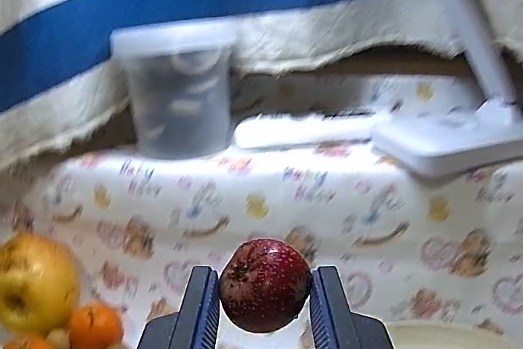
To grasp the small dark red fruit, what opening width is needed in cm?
2.3
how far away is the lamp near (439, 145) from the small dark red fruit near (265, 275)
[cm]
21.9
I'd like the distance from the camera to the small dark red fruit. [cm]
11.4
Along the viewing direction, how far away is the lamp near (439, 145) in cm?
29.4
